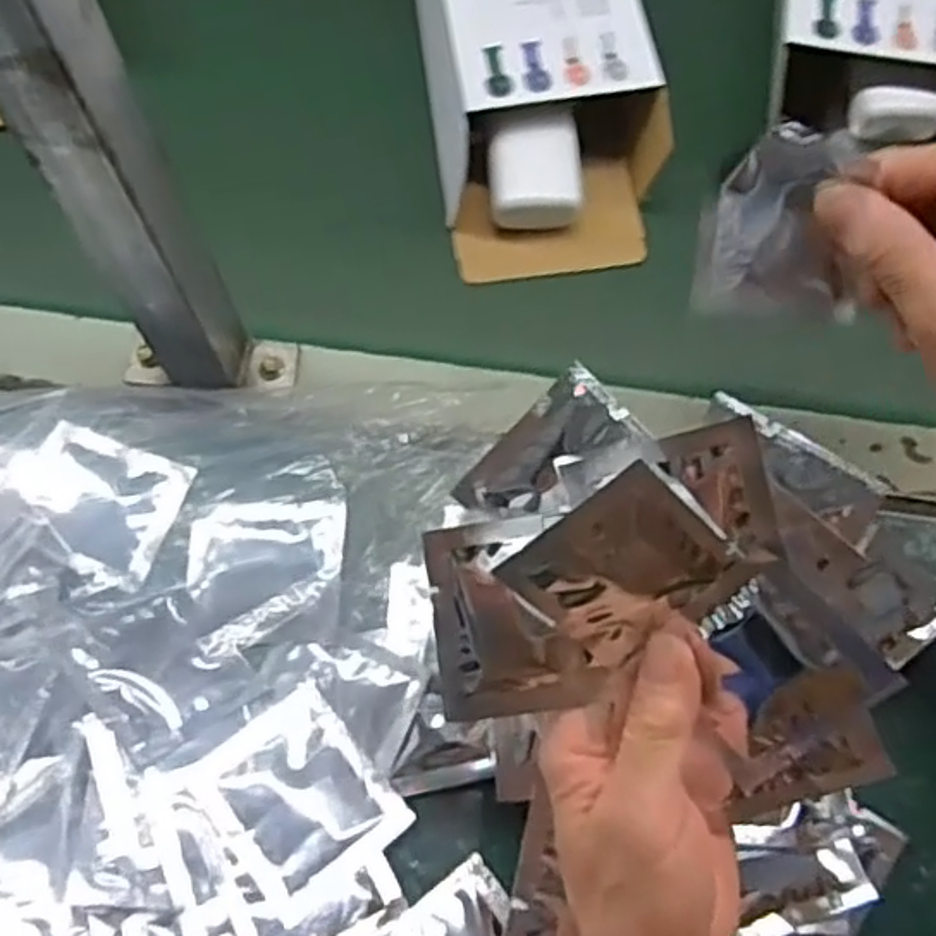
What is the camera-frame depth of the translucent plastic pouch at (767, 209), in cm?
36.9
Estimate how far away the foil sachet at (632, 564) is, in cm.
32.0
